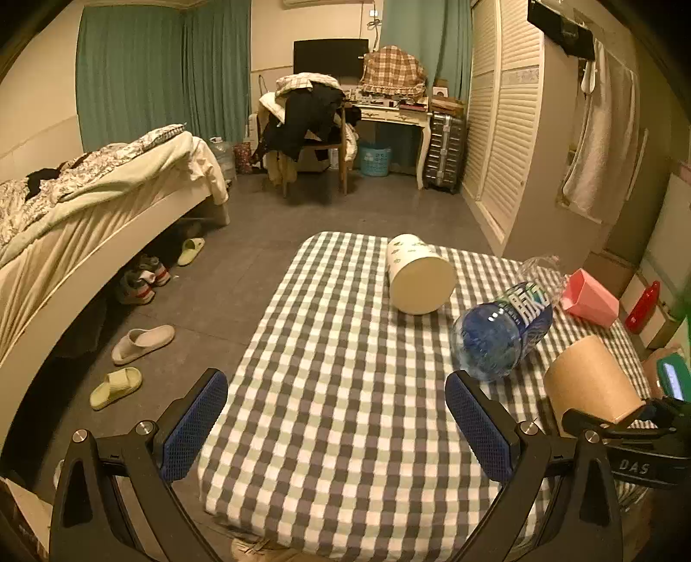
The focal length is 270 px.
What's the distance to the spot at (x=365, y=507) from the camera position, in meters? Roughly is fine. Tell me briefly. The distance between the lens and the spot at (x=365, y=507) is 0.14 m.
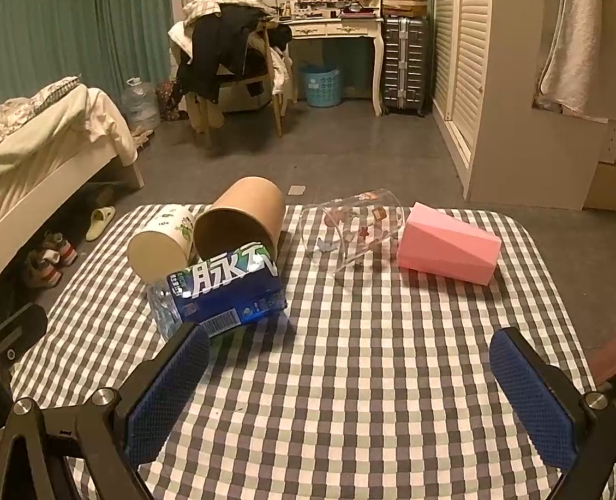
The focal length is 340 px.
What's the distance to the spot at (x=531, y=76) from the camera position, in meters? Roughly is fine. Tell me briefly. The distance between the lens and the spot at (x=531, y=76) is 0.90 m.
